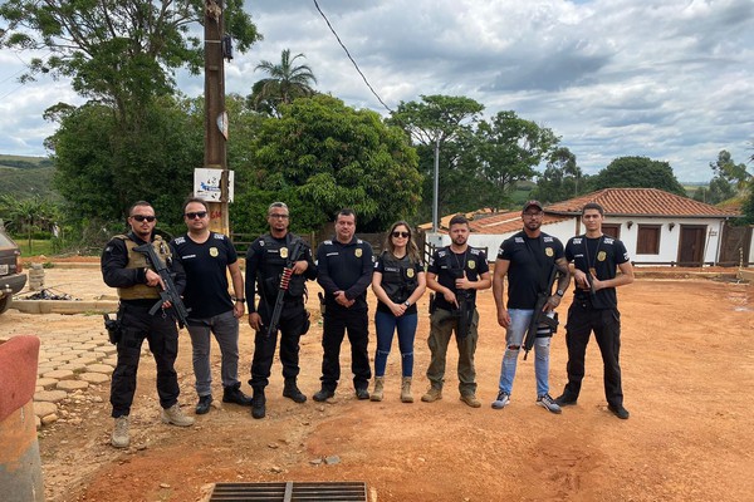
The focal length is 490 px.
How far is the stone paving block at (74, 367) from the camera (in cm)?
521.5
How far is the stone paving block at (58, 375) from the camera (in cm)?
491.4
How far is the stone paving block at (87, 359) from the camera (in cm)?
550.4
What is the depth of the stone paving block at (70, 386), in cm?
469.9
